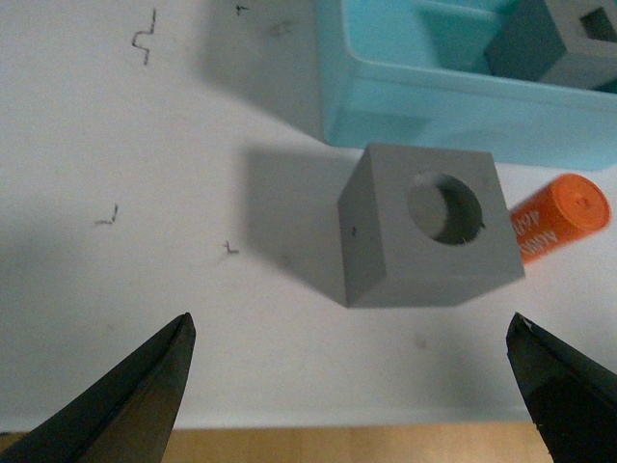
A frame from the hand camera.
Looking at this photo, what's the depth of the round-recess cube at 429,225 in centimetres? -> The camera sees the round-recess cube at 429,225 at a depth of 24.4 cm.
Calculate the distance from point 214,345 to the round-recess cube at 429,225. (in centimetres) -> The segment joining point 214,345 and the round-recess cube at 429,225 has a length of 16.1 cm.
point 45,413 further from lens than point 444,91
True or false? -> False.
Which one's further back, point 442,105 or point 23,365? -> Between point 442,105 and point 23,365, the greater distance from the camera belongs to point 442,105.
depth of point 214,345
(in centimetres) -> The distance between the lens and point 214,345 is 25.6 cm.
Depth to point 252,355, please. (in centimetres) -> The estimated depth of point 252,355 from the camera is 25.8 cm.
